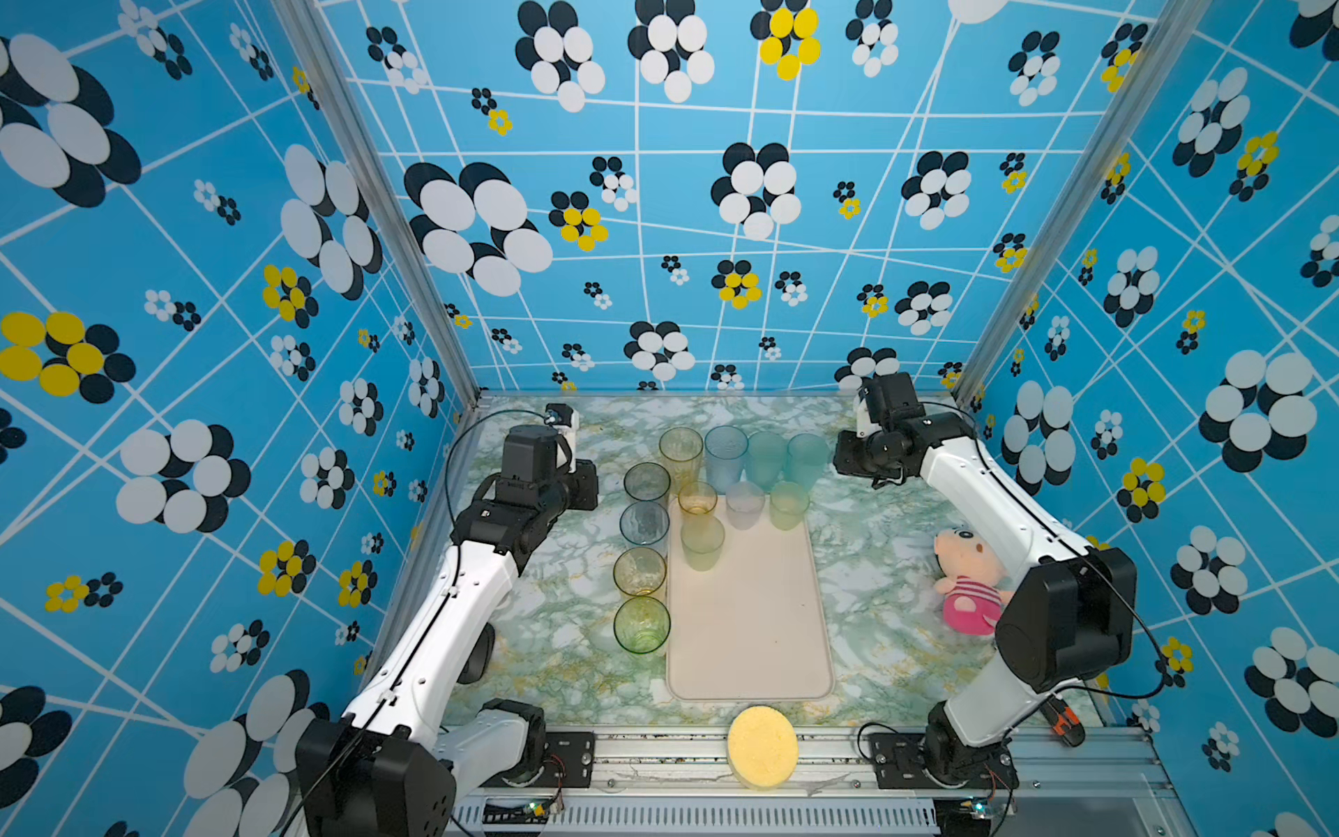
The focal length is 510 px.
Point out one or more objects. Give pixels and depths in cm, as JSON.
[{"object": "tall amber glass", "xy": [682, 460], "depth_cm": 93.3}, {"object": "pale pink rectangular tray", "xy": [738, 636], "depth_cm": 85.8}, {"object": "tall green-teal glass", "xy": [801, 464], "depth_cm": 99.0}]
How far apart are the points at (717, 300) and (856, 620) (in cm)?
67.5
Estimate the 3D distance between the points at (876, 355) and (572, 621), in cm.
87.0
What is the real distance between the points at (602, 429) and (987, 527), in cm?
81.4
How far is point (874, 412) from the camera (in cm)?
71.3
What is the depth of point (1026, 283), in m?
0.994
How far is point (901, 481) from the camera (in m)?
0.707
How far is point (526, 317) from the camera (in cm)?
110.0
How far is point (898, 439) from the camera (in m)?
0.631
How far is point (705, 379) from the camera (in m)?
1.248
